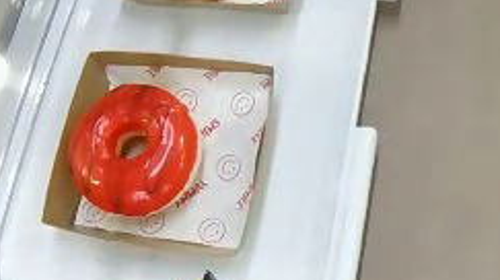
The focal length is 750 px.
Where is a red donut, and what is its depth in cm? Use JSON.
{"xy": [134, 114], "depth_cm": 48.6}
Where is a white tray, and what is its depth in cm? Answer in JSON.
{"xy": [291, 278], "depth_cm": 45.8}
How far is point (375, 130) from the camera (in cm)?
48.1
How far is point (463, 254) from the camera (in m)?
0.463
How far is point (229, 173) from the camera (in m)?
0.493
